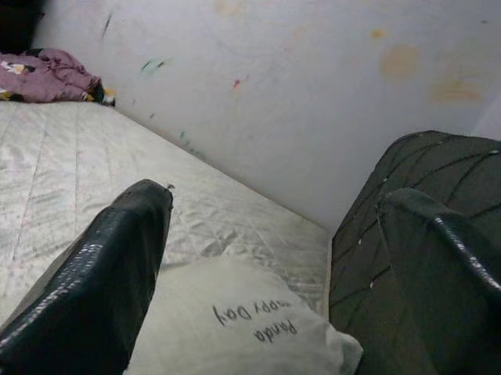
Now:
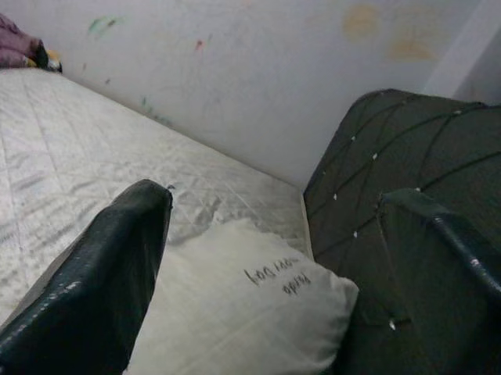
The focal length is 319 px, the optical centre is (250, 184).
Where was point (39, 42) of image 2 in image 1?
[98, 80]
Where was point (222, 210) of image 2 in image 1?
[236, 245]
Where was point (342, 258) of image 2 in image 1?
[354, 311]
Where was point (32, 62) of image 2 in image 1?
[90, 97]
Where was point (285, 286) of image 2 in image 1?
[259, 331]
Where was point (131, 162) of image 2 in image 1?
hidden
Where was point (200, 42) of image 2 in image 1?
[237, 82]
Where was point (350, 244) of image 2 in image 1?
[364, 295]
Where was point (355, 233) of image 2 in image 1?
[371, 284]
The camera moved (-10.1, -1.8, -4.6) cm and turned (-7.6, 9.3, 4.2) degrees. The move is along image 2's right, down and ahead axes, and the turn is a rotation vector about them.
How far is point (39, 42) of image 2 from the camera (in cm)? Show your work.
Match in image 1: (98, 80)
Lens distortion: small
Without the rotation = (98, 80) rotated by (7.6, -9.3, -4.2) degrees = (7, 32)
Disparity in x = 7 - 39 = -32 px
Pixels from centre = 7 - 250 = -243 px
Depth = (focal length * move right - pixels from centre * move ahead) / disparity = (319 * (-10.1) - (-243) * (-4.6)) / (-32) = (-3221.9 - 1117.8) / (-32) = -4339.7 / (-32) = 135.6 cm
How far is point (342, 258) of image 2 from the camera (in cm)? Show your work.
Match in image 1: (354, 311)
Lens distortion: small
Without the rotation = (354, 311) rotated by (7.6, -9.3, -4.2) degrees = (303, 255)
Disparity in x = 303 - 342 = -39 px
Pixels from centre = 303 - 250 = 53 px
Depth = (focal length * move right - pixels from centre * move ahead) / disparity = (319 * (-10.1) - 53 * (-4.6)) / (-39) = (-3221.9 - (-243.8)) / (-39) = -2978.1 / (-39) = 76.4 cm
